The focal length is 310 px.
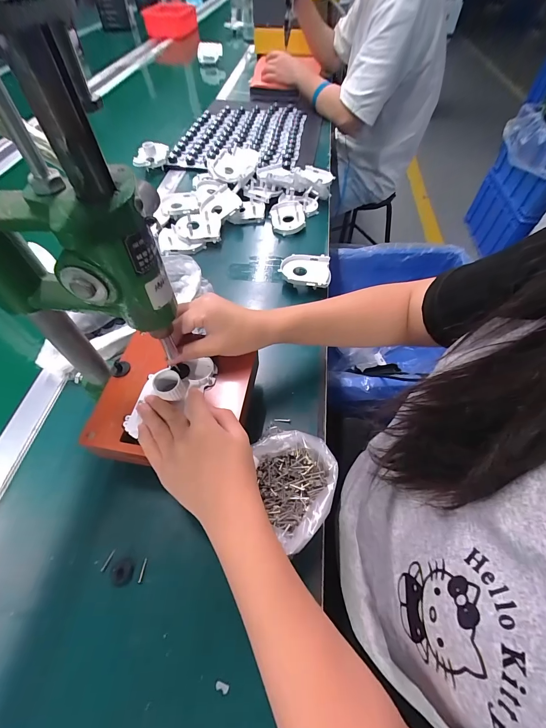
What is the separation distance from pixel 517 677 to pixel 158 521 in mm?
297

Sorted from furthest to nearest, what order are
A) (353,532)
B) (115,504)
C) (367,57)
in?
1. (367,57)
2. (353,532)
3. (115,504)

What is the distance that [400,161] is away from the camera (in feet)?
3.18

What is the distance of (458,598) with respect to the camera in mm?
199

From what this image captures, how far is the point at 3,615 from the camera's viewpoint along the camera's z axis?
27.9cm

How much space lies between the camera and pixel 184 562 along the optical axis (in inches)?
12.11

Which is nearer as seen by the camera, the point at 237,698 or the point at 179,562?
the point at 237,698

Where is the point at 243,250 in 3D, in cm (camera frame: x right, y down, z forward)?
(-5.4, -21.1, 57.3)

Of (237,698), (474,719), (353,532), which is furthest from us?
(353,532)

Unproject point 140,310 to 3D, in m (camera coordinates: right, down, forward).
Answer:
(-0.100, -0.040, 0.232)

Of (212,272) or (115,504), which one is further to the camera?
(212,272)

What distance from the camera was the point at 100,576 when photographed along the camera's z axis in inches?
11.57

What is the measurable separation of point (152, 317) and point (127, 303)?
0.02 meters

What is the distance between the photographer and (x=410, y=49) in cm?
70.8

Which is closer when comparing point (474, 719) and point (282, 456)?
point (474, 719)

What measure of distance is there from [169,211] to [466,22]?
207.0 cm

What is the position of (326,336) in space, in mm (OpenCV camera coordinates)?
(64, -33, 370)

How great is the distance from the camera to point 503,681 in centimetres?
16.4

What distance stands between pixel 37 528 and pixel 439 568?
1.257 feet

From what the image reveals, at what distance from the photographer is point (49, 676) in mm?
254

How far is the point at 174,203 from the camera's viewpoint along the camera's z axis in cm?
61.5

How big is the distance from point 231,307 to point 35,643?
0.35 m
